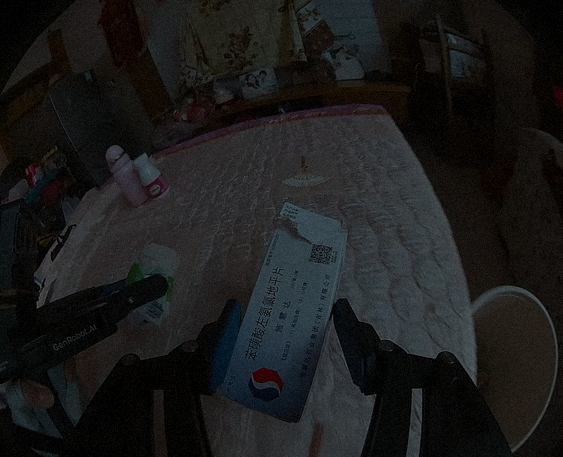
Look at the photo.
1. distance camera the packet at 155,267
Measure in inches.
About 6.4 inches.
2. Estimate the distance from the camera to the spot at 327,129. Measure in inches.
About 16.6 inches.
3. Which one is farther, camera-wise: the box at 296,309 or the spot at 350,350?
The box at 296,309.
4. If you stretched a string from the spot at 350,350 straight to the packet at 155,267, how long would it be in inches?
About 6.4 inches.
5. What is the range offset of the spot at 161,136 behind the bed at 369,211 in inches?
About 39.9 inches.
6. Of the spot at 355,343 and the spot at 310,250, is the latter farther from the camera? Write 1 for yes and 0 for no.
1
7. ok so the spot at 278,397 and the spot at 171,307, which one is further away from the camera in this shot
The spot at 171,307.
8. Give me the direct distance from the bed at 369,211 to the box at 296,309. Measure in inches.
About 6.9 inches.
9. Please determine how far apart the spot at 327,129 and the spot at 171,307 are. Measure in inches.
About 17.7 inches.
